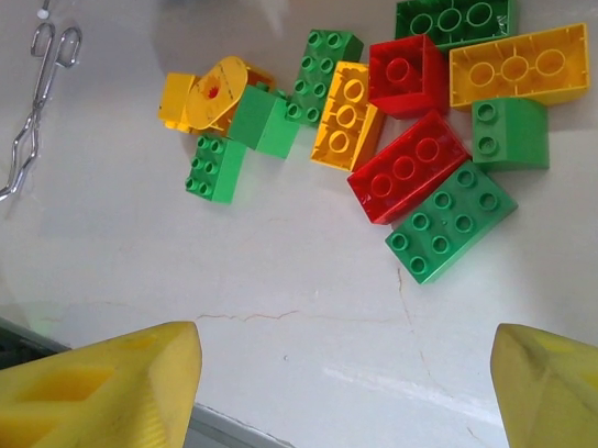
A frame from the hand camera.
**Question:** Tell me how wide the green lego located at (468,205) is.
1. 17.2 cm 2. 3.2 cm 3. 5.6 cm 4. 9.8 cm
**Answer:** 2

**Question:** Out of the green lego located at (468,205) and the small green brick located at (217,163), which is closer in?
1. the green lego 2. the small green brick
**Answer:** 1

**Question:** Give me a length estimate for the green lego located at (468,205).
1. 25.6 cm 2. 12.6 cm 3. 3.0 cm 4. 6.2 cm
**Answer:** 4

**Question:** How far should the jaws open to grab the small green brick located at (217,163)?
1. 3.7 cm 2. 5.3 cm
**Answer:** 1

